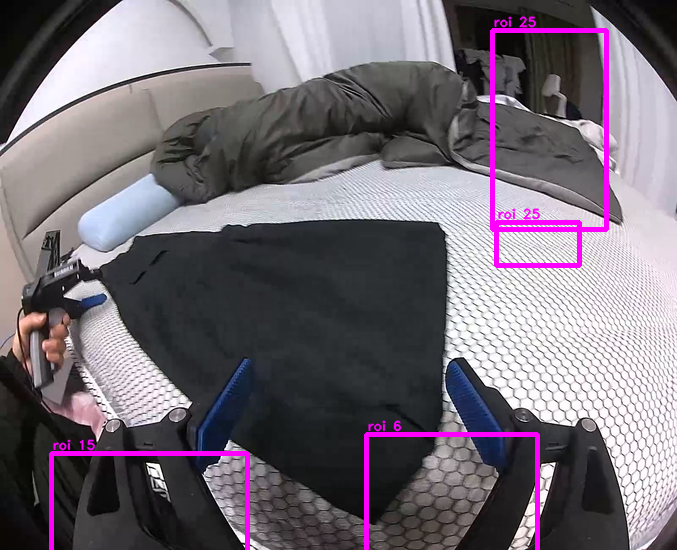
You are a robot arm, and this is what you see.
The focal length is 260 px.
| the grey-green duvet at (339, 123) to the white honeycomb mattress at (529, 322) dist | 26.1 inches |
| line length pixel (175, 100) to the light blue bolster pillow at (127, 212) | 31.0 inches |
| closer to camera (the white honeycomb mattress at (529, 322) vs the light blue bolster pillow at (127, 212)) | the white honeycomb mattress |
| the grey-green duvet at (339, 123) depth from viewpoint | 24.0 inches |
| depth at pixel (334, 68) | 52.6 inches |
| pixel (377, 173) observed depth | 22.6 inches |
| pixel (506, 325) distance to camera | 7.6 inches |
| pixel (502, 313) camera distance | 8.0 inches |
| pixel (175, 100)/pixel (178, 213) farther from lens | pixel (175, 100) |
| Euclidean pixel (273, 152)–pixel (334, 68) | 54.0 inches |
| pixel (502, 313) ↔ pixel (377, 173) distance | 18.8 inches |
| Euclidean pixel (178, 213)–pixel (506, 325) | 34.3 inches |
